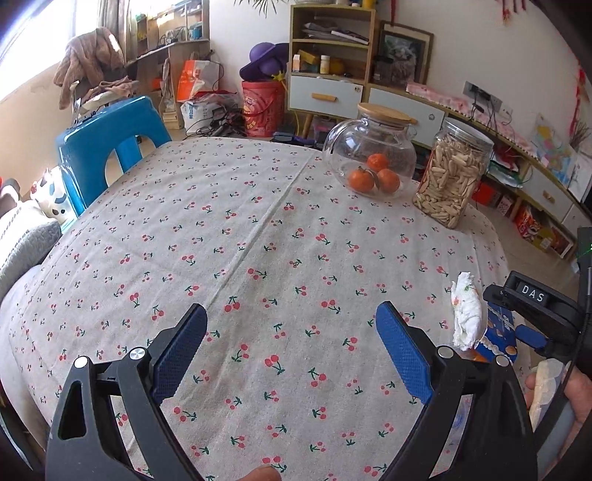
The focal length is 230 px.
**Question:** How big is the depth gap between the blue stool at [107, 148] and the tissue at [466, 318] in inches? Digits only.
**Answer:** 8

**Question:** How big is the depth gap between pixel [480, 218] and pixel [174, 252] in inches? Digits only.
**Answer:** 3

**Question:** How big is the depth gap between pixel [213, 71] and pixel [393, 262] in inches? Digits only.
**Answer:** 37

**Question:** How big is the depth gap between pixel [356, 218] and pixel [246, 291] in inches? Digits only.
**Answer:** 3

